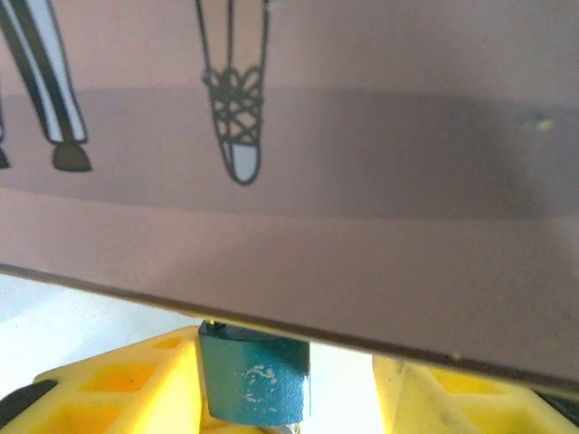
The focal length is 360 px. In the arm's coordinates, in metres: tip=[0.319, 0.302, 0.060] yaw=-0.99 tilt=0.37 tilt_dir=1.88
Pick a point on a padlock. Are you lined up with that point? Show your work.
Padlock: pixel (253, 384)
Where the gripper would land: (292, 344)
Offset right in the picture ≈ -0.003 m
Offset up in the picture ≈ 0.001 m
Picture right, in the arm's axes = (cos(yaw), sin(yaw)) = (cos(-0.99), sin(-0.99)) = (0.549, -0.836)
Picture up, in the arm's axes = (-sin(yaw), cos(yaw)) = (0.836, 0.549)
Move = offset right × picture right + offset up × picture up = -0.003 × (0.549, -0.836) + 0.001 × (0.836, 0.549) = (-0.001, 0.003) m
Target = tip + move = (0.319, 0.302) + (-0.001, 0.003) = (0.318, 0.305) m
Length of the move = √((-0.001)² + 0.003²) = 0.003 m
Lined up (within 0.02 m)? 0.003 < 0.02, so yes
